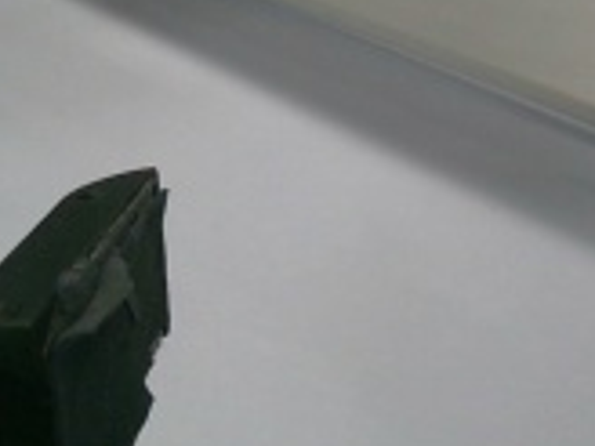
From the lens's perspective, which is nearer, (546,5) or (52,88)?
(546,5)

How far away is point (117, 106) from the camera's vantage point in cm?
35.6

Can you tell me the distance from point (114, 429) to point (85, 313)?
14 millimetres

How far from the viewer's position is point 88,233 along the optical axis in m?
0.085

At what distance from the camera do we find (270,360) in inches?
10.18

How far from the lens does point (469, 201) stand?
10.87 inches

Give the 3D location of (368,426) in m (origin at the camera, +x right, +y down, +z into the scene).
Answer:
(0.021, 0.060, 0.237)

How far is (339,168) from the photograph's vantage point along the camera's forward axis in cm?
30.0

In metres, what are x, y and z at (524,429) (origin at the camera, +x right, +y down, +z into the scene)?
(0.065, 0.059, 0.224)

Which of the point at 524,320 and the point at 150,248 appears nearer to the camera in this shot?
the point at 150,248

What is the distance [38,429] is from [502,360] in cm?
18.8

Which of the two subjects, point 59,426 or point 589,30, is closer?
point 59,426

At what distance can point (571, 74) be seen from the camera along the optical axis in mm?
283

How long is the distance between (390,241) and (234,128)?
0.092m

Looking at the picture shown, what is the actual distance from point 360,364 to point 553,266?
7.0 centimetres

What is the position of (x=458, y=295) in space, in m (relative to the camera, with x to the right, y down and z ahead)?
(0.053, 0.023, 0.255)

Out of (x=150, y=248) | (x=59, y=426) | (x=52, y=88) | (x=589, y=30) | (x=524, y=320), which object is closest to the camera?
(x=59, y=426)

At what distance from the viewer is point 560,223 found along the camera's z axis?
0.261m

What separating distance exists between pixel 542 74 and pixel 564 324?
9.9 centimetres

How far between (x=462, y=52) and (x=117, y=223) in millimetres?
243

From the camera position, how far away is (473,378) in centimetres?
23.7

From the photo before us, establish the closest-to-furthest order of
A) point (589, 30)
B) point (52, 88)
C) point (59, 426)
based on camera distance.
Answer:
point (59, 426) < point (589, 30) < point (52, 88)

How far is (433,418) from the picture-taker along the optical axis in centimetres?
23.3
